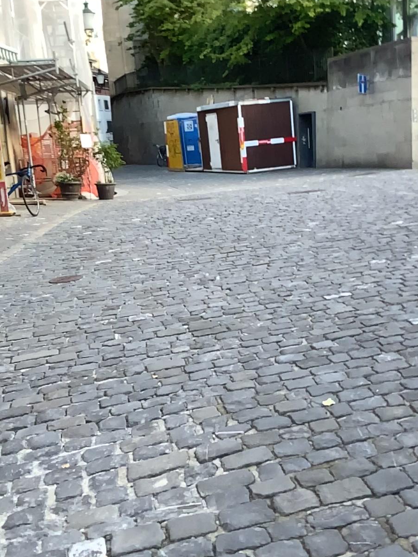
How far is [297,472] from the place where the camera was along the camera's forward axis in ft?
8.73

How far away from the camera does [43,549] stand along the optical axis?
244 cm

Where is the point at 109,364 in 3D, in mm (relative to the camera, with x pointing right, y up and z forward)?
(-556, -487, 4192)

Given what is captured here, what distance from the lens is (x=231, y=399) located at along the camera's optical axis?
345 centimetres

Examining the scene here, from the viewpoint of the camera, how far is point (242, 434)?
120 inches

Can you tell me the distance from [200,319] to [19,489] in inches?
84.3

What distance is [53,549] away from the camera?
95.6 inches

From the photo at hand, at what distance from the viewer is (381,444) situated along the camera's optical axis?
2.77 metres

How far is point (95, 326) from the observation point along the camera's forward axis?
16.4ft

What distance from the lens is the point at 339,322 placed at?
4.40 meters

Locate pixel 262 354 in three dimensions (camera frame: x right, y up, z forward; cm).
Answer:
(29, -42, 402)

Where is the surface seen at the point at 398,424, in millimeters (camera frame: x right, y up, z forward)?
(761, -586, 2926)

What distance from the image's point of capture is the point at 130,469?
9.52 ft
